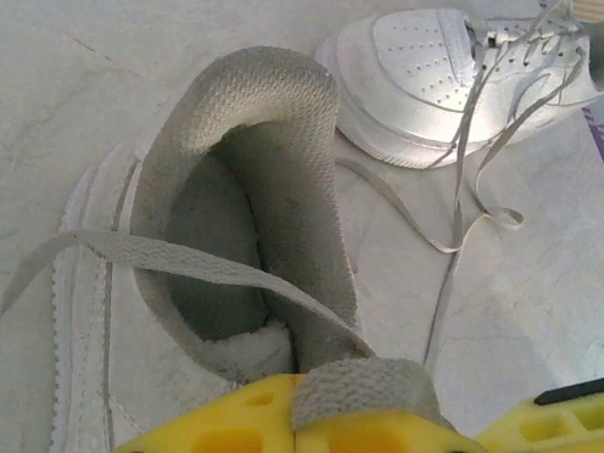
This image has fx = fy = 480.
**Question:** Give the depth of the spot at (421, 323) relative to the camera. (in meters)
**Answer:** Estimated at 0.308 meters.

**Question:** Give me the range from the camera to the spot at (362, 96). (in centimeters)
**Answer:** I'd estimate 28.6 centimeters.

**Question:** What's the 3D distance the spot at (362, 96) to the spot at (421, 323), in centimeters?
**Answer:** That's roughly 14.7 centimeters.

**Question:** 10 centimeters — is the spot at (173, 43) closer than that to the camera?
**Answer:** No.

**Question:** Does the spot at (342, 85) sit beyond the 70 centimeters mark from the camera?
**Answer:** No.

